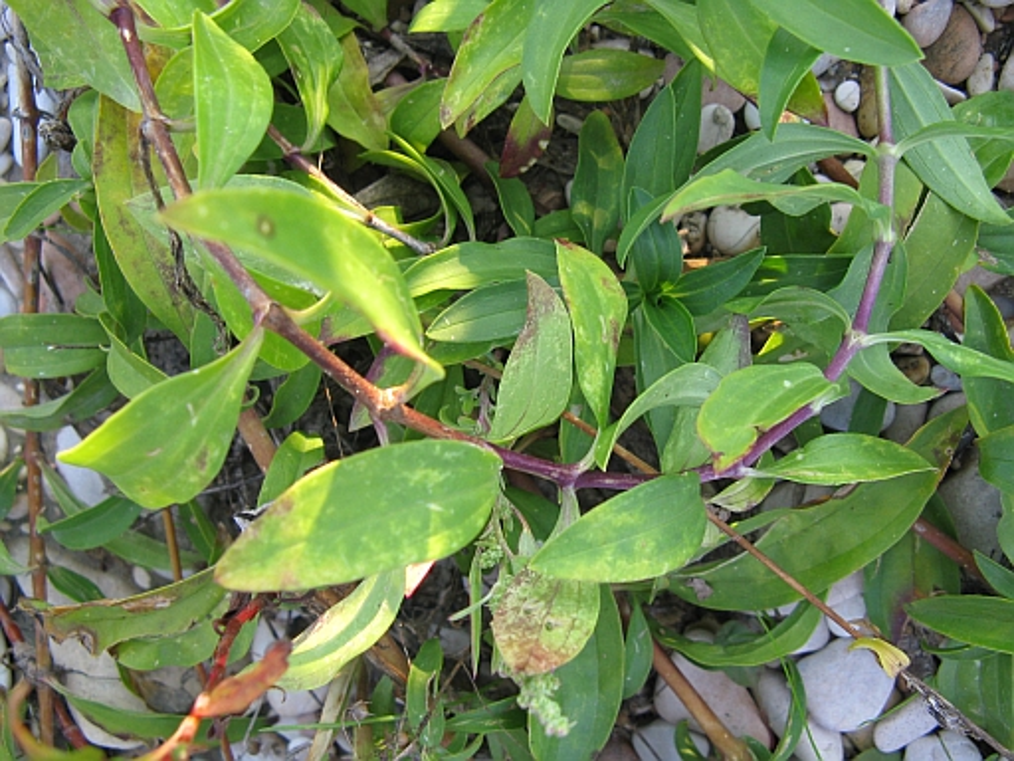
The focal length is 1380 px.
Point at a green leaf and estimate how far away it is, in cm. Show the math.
Position in the image: (824, 534)
Edge pixels: (702, 605), (963, 427)
Size in pixels = √((963 - 702)² + (605 - 427)²) = 316 px
Actual size ≈ 6.6 cm
Depth = focal length · actual size / size in pixels = 1380 · 6.6 / 316 = 28.8 cm
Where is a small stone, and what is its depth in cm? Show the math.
Position in the image: (715, 698)
Edge pixels: (660, 678), (769, 732)
Size in pixels = √((769 - 660)² + (732 - 678)²) = 122 px
Actual size ≈ 2.8 cm
Depth = focal length · actual size / size in pixels = 1380 · 2.8 / 122 = 31.7 cm
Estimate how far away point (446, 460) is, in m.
0.220
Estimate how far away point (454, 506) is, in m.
0.221
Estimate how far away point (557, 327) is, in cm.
24.9
